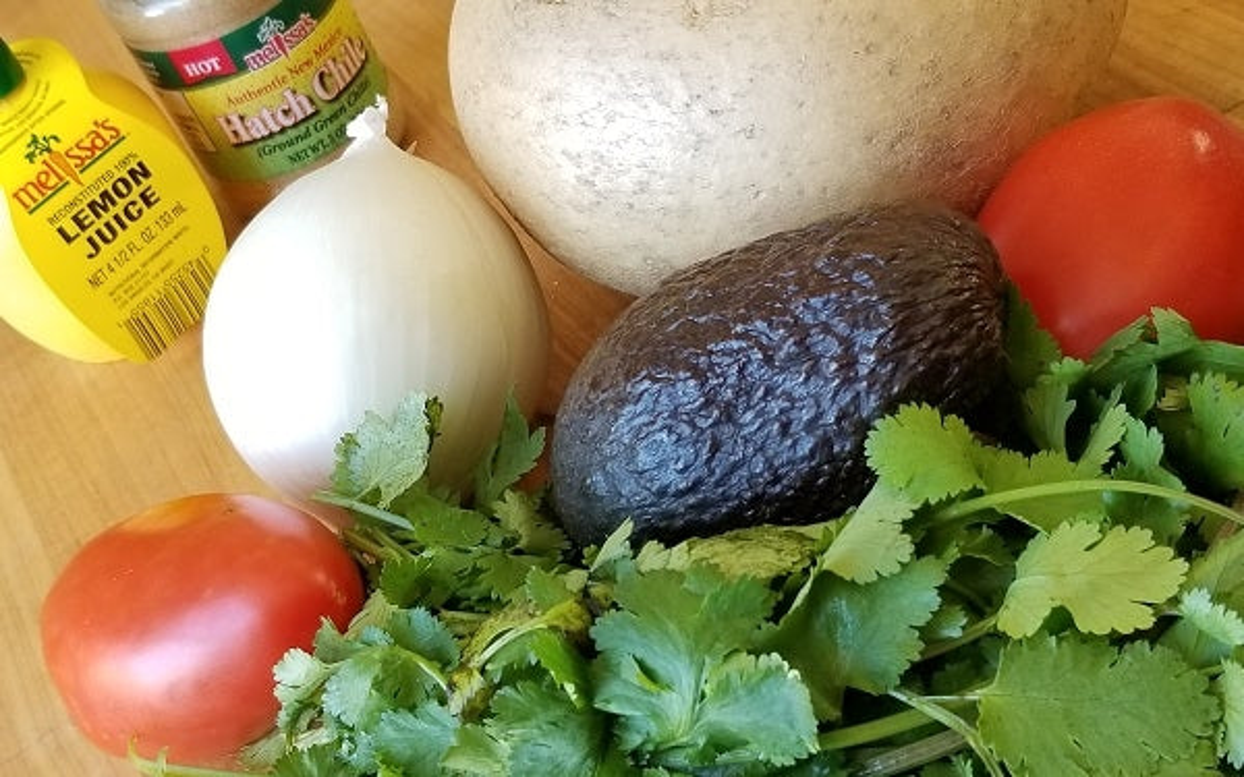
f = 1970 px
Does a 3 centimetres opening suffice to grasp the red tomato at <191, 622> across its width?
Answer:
Nope
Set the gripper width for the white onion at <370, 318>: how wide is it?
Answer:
Probably around 8.2 centimetres.
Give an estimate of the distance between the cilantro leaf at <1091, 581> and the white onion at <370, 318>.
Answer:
Straight line: 19.2 centimetres.
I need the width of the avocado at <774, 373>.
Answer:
About 5.9 centimetres, judging by the image.
